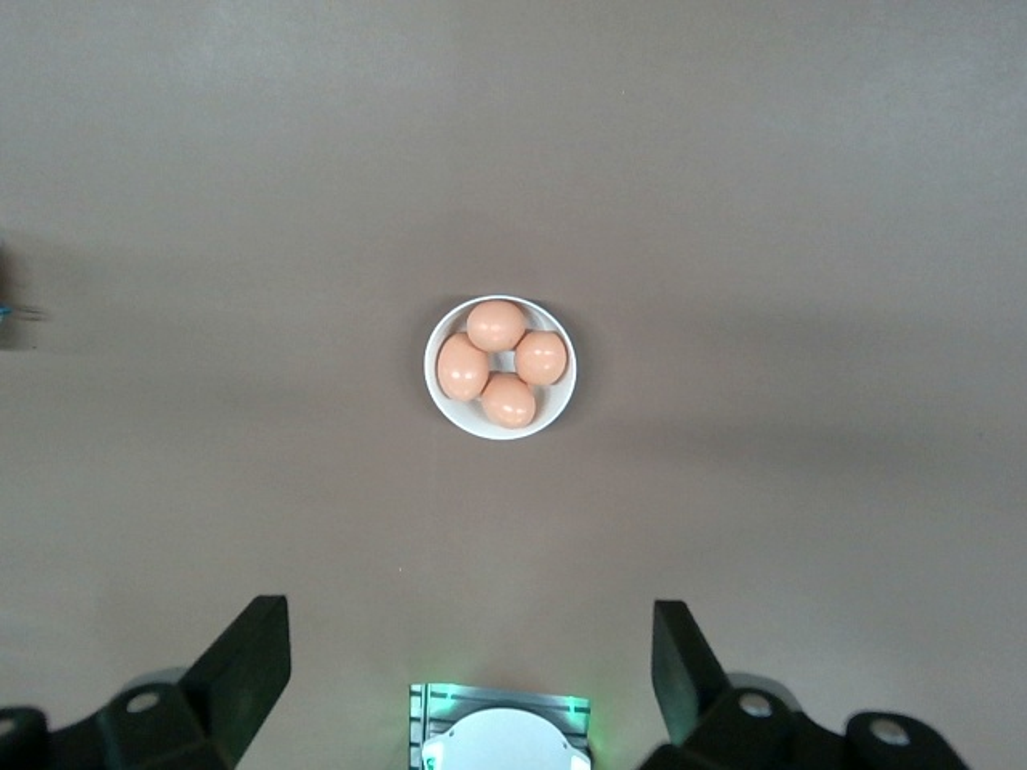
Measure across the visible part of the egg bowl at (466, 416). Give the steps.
True span: about 12.0 cm
Opposite edges: (424, 368), (575, 368)
Span in pixels = 575 - 424 = 151 px
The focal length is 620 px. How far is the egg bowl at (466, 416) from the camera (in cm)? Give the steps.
Depth = focal length * true span / span in pixels = 620 * 12.0 / 151 = 49.3 cm
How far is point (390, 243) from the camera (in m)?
0.50
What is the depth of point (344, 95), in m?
0.47
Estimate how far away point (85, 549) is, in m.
0.63
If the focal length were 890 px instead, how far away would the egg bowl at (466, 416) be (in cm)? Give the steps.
Depth = focal length * true span / span in pixels = 890 * 12.0 / 151 = 70.7 cm
